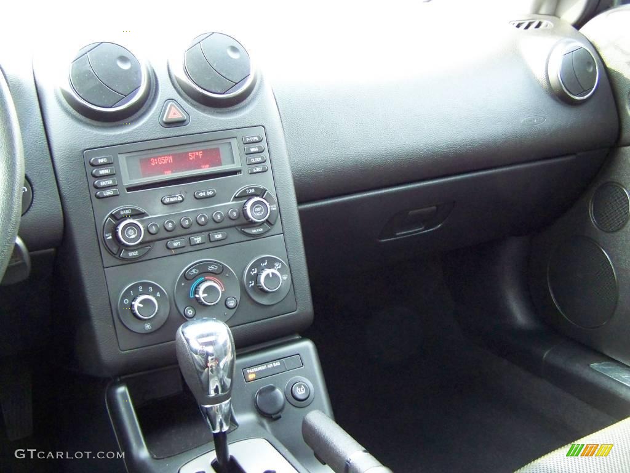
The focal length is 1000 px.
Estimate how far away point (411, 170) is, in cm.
139.0
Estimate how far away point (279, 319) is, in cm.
118.8
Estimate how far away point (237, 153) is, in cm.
117.1
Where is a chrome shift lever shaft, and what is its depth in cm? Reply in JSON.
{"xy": [208, 367], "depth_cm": 97.2}
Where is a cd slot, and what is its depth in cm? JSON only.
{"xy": [181, 181], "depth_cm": 114.6}
